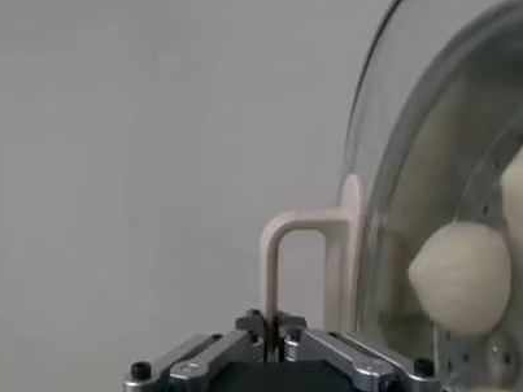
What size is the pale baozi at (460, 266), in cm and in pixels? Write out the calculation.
Physical span ≈ 7.5 cm
Opposite edges: (460, 222), (460, 334)
Span in the image = 334 - 222 = 112 px
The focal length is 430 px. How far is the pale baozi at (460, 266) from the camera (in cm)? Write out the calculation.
Distance from the camera = focal length * physical span / span in the image = 430 * 7.5 / 112 = 28.8 cm
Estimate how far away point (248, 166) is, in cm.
53.8
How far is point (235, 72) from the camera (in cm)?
51.7
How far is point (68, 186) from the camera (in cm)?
54.9
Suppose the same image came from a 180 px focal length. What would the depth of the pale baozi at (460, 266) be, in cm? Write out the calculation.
Distance from the camera = focal length * physical span / span in the image = 180 * 7.5 / 112 = 12.1 cm
